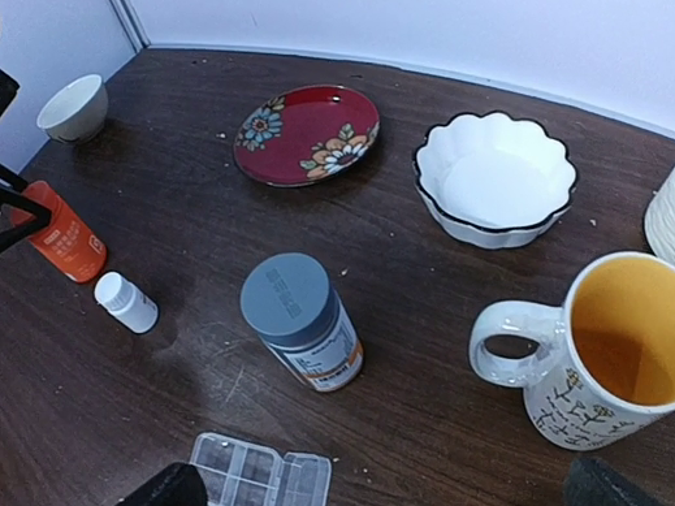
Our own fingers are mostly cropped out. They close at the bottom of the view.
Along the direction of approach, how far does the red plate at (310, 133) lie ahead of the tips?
40.8 cm.

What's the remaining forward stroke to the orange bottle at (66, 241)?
26.3 cm.

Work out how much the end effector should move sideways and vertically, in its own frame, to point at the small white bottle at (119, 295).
Left: 21.1 cm, then down: 6.7 cm.

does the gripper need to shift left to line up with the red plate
Yes.

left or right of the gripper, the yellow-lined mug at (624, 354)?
Right.

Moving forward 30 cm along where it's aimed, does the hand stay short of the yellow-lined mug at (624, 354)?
No.

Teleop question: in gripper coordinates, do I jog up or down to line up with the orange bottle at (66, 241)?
Down.

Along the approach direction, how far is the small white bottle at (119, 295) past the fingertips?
21.1 cm.

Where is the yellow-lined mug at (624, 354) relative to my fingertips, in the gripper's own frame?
Right: 16.8 cm, then down: 8.2 cm, then forward: 15.7 cm.

